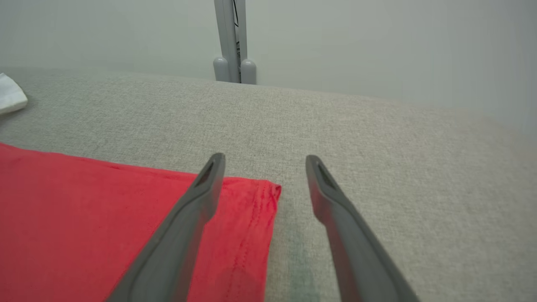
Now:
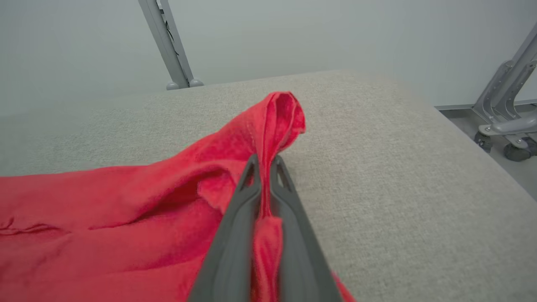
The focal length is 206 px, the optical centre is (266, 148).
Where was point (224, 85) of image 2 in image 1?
[307, 100]
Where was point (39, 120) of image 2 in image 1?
[56, 94]
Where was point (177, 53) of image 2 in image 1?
[235, 23]
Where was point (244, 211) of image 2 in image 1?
on the gripper
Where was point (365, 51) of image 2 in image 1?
[465, 75]
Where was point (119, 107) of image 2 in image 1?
[163, 102]
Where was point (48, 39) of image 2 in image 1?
out of view
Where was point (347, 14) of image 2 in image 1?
[466, 25]
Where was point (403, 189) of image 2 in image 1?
out of view
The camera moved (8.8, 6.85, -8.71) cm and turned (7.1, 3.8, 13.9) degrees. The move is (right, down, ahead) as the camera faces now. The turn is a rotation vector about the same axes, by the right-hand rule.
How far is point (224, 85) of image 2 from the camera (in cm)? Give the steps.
Match in image 1: (307, 100)
Lens distortion: small
Corrected for the turn = (307, 100) rotated by (-7.1, -3.8, -13.9) degrees = (283, 120)
Shift in x = 283 - 224 = 59 px
Pixels from centre = 283 - 266 = 17 px
Depth = (focal length * move right - pixels from centre * move ahead) / shift = (206 * 8.8 - 17 * (-8.71)) / 59 = (1812.8 - (-148.07)) / 59 = 1960.87 / 59 = 33.2 cm
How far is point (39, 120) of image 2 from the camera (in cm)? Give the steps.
Match in image 1: (56, 94)
Lens distortion: too large to triangulate
Estimated depth: about 29.4 cm
